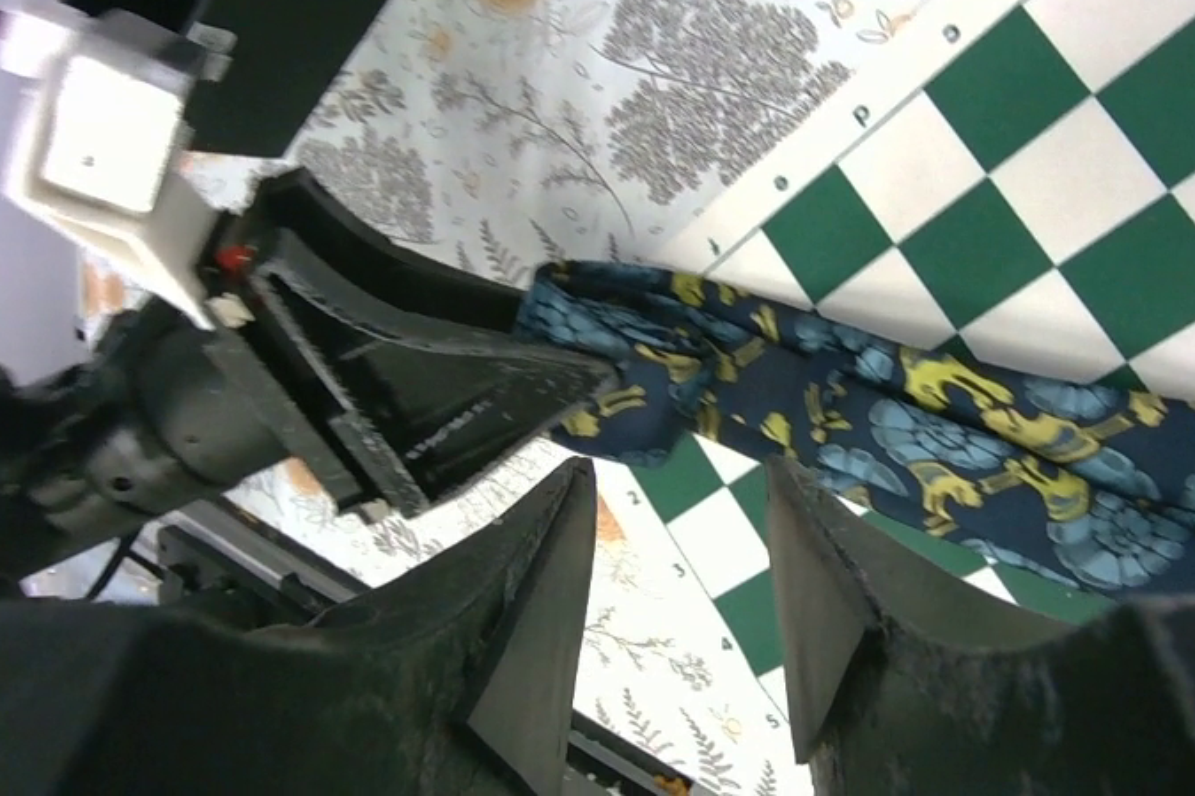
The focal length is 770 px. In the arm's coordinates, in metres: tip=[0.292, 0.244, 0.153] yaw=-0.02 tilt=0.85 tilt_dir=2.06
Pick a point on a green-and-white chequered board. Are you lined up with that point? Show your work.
Green-and-white chequered board: at (1100, 194)
Where the gripper would land, going straight down: (875, 376)
Error right in the image ~ 0.065 m
Error up in the image ~ 0.059 m
Image right, in the arm's axes = (cos(yaw), sin(yaw)) = (cos(-0.02), sin(-0.02)) = (1.000, -0.020)
Image up, in the arm's axes = (-sin(yaw), cos(yaw)) = (0.020, 1.000)
Move = error right * image right + error up * image up = 0.065 * (1.000, -0.020) + 0.059 * (0.020, 1.000) = (0.066, 0.058) m
Target = tip + move = (0.292, 0.244) + (0.066, 0.058) = (0.358, 0.302) m
Length of the move = sqrt(0.066**2 + 0.058**2) = 0.088 m
Lined up (within 0.02 m)? 0.088 >= 0.02, so no
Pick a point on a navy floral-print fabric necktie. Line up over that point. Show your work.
Navy floral-print fabric necktie: at (1121, 490)
Where the gripper would land, going straight down: (875, 376)
Error right in the image ~ 0.078 m
Error up in the image ~ -0.032 m
Image right, in the arm's axes = (cos(yaw), sin(yaw)) = (cos(-0.02), sin(-0.02)) = (1.000, -0.020)
Image up, in the arm's axes = (-sin(yaw), cos(yaw)) = (0.020, 1.000)
Move = error right * image right + error up * image up = 0.078 * (1.000, -0.020) + (-0.032) * (0.020, 1.000) = (0.077, -0.034) m
Target = tip + move = (0.292, 0.244) + (0.077, -0.034) = (0.369, 0.210) m
Length of the move = sqrt(0.077**2 + (-0.034)**2) = 0.084 m
Lined up before the move (within 0.02 m)? 0.084 >= 0.02, so no
